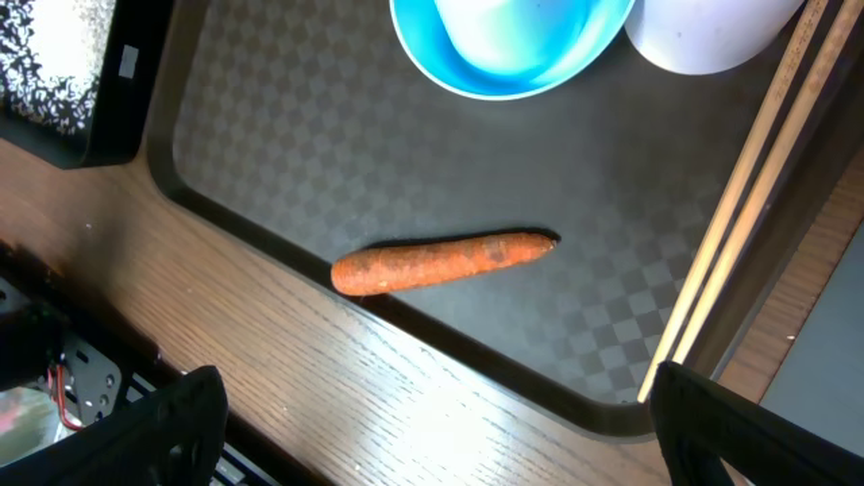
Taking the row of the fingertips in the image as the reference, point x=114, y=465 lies below it.
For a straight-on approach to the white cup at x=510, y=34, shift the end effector 37 mm right and 74 mm up.
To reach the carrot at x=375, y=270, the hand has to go left.
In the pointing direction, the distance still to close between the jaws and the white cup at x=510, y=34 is 147 mm.
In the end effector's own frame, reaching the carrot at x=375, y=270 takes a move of 32 mm left, 52 mm down and 156 mm forward.
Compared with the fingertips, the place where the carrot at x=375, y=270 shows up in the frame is higher.
